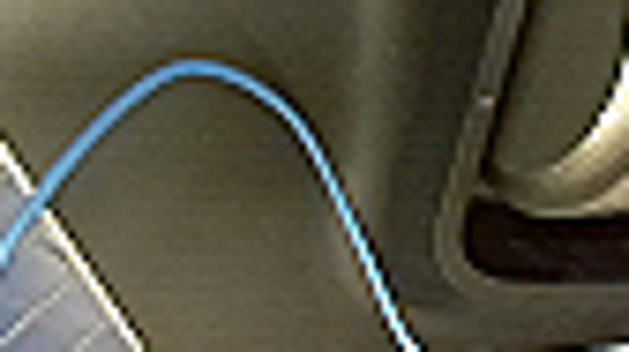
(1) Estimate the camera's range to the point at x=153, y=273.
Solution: 0.245 meters
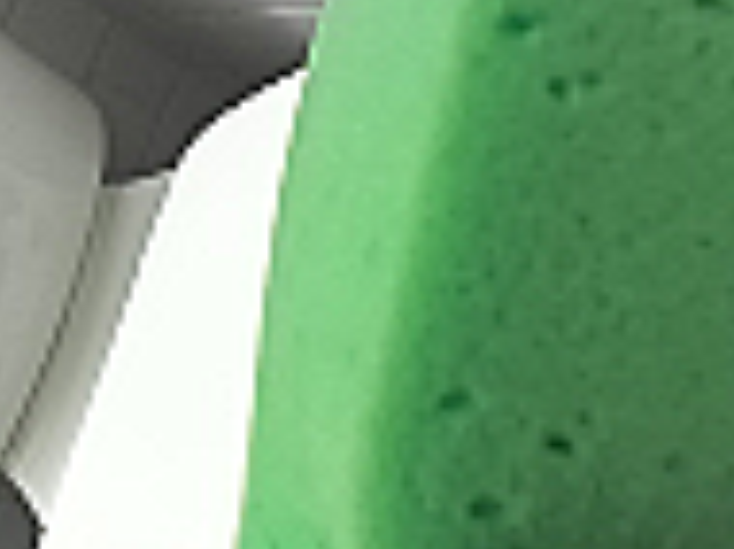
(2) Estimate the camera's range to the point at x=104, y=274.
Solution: 0.446 meters
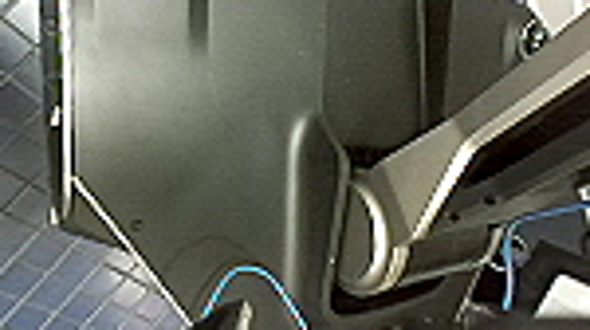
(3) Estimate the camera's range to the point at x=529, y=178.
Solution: 0.242 meters
